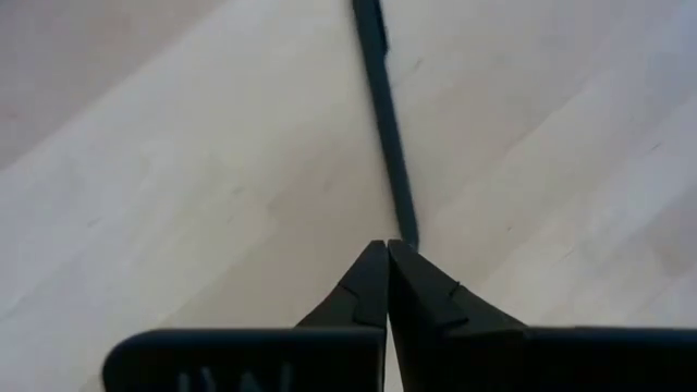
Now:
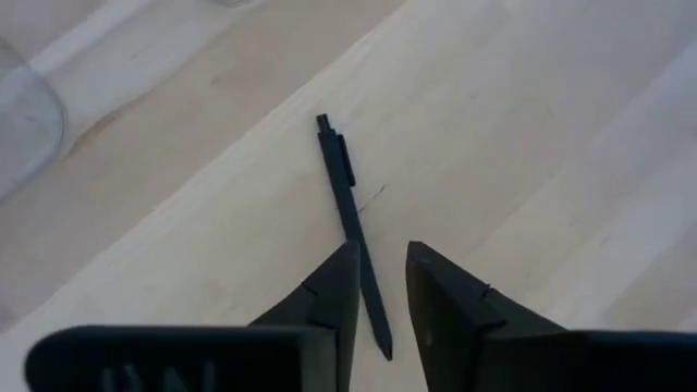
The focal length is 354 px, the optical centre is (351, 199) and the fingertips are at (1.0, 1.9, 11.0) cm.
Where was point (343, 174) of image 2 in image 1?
[377, 39]
